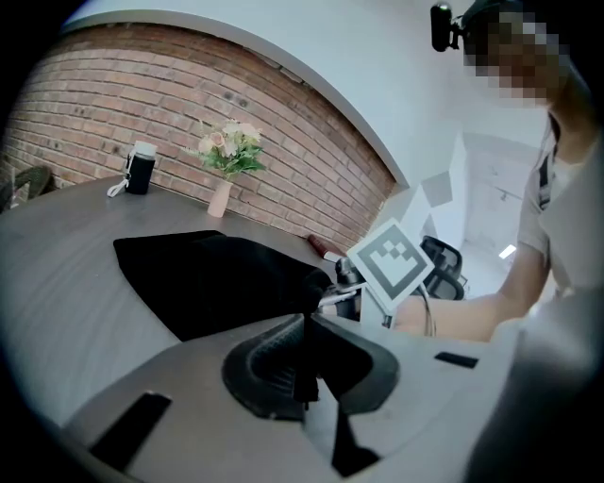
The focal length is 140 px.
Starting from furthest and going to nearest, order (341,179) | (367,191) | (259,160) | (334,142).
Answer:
(367,191), (341,179), (334,142), (259,160)

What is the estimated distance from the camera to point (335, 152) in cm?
66.5

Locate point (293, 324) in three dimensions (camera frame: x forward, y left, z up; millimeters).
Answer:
(90, 7, -57)

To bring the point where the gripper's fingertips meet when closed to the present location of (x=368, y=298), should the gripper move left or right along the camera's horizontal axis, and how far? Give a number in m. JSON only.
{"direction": "right", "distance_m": 0.045}

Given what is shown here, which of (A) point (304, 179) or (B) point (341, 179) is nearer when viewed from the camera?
(A) point (304, 179)

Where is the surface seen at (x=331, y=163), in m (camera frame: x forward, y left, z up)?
(0.686, -0.149, 0.415)

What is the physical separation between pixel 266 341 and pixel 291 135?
28.32 inches

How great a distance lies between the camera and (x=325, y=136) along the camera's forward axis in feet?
1.985

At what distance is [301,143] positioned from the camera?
583mm

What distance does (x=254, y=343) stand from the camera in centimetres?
6.1

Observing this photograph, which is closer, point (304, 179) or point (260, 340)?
point (260, 340)

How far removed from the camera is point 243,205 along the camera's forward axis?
599mm

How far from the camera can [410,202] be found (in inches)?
32.45

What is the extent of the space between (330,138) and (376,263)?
2.467ft

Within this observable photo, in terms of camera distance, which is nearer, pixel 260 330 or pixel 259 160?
pixel 260 330

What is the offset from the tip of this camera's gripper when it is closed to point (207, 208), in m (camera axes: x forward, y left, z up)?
(0.364, 0.374, 0.180)

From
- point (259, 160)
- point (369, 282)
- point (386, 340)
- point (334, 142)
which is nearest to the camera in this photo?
point (386, 340)

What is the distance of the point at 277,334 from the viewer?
7.5cm

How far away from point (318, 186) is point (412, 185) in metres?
0.717

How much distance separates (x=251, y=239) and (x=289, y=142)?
46.3cm

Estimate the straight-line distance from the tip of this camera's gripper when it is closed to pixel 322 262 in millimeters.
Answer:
476

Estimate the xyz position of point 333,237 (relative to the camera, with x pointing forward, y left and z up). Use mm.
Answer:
(908, -196, 32)

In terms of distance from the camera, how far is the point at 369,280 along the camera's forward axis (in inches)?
4.14

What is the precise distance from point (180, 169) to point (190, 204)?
16.8cm

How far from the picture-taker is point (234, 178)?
0.536 meters

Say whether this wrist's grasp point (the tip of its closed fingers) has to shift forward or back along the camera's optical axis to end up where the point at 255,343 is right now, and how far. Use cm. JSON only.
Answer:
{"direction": "back", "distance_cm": 4.9}

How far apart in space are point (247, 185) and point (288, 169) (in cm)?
19.9
